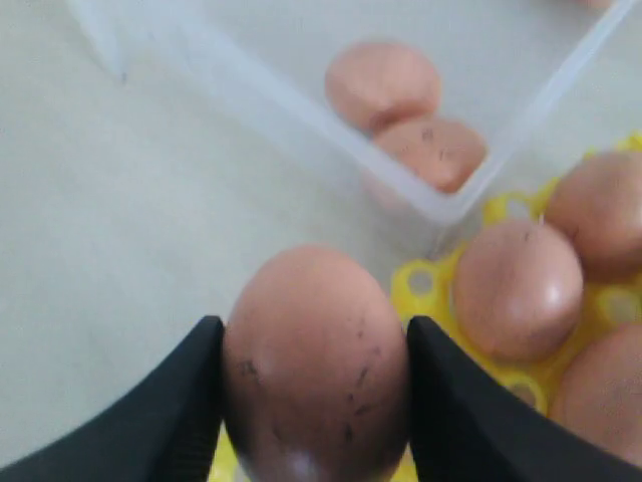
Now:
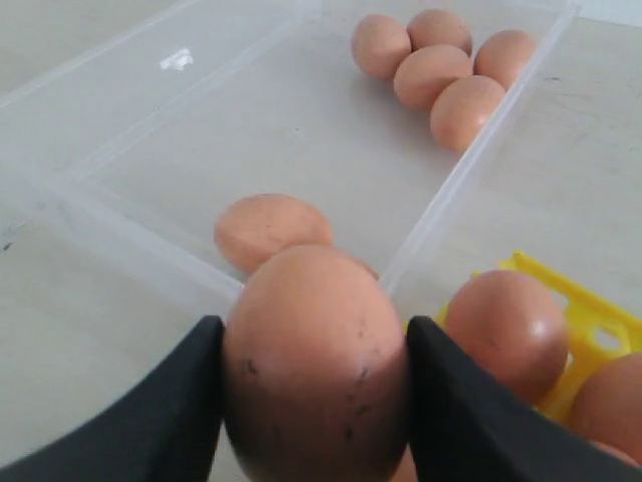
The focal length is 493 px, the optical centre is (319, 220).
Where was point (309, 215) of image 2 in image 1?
[421, 69]
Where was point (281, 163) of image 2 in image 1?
[388, 10]
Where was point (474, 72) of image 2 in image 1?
out of view
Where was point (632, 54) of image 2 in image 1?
out of view
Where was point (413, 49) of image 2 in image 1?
out of view
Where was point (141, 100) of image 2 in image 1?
out of view
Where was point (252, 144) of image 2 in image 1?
out of view
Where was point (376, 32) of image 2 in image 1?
out of view
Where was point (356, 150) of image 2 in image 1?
[471, 0]
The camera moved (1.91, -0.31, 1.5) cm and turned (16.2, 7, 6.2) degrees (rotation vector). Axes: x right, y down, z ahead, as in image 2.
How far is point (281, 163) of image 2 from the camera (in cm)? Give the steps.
Match in image 1: (388, 10)
Lens distortion: small
With the camera's turn undone = (388, 10) rotated by (-16.2, -7, -6.2) degrees = (310, 159)
Shift in x = 310 - 281 = 29 px
Pixels from centre = 310 - 319 = -9 px
Depth = (focal length * move right - pixels from centre * move ahead) / shift = (493 * 1.91 - (-9) * 1.5) / 29 = (941.63 - (-13.5)) / 29 = 955.13 / 29 = 32.9 cm
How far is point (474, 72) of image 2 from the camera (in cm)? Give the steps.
Match in image 1: out of view, so can't triangulate
Estimated depth: about 34.4 cm
